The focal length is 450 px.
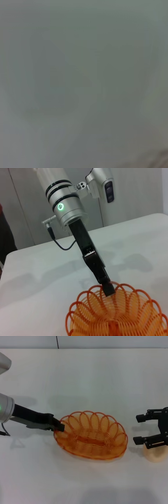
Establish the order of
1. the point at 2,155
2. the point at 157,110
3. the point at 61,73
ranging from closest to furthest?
1. the point at 2,155
2. the point at 61,73
3. the point at 157,110

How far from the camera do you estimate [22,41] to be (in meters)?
0.21

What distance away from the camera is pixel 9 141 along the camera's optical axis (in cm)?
19.1

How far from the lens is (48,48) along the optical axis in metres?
0.22

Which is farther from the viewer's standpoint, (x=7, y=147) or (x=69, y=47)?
(x=69, y=47)

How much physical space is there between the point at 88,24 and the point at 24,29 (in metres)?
0.04

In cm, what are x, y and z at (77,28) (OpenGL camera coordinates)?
(-0.3, 2.9, -23.4)

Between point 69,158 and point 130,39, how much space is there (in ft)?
0.28

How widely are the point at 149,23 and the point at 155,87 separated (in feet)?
0.14

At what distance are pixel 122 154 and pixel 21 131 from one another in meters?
0.06

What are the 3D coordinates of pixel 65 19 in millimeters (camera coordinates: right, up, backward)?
(-10, 33, -231)

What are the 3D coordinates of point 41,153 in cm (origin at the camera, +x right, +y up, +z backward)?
(-1.9, -3.1, -19.9)

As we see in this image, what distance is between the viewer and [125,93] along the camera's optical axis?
0.24 metres

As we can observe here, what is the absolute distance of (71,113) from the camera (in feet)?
0.71

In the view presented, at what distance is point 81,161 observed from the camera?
21.1 cm

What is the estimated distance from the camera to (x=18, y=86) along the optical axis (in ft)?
0.66

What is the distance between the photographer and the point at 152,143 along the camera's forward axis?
0.801ft

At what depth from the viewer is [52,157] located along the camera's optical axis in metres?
0.20

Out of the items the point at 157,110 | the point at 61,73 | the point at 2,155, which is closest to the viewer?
the point at 2,155

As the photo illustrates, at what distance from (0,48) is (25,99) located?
1.00 inches

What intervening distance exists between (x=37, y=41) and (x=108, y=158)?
0.220 feet

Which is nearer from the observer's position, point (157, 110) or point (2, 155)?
point (2, 155)
